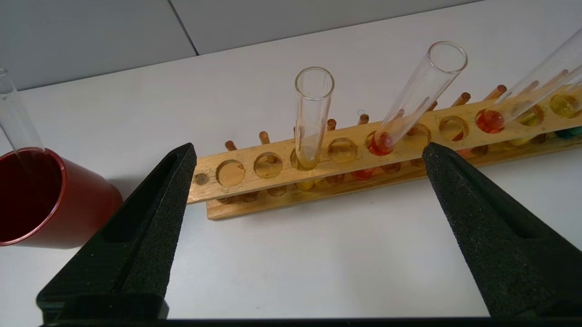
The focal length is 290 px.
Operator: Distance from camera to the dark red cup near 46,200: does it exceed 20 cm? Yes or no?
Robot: yes
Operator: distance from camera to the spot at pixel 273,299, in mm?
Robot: That's 277 mm.
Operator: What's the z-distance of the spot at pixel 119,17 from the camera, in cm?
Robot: Approximately 31.5 cm.
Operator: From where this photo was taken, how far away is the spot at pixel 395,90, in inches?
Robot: Roughly 13.8 in from the viewpoint.
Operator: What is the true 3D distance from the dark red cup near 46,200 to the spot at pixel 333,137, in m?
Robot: It comes to 0.293 m.
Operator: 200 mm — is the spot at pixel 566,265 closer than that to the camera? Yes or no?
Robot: yes
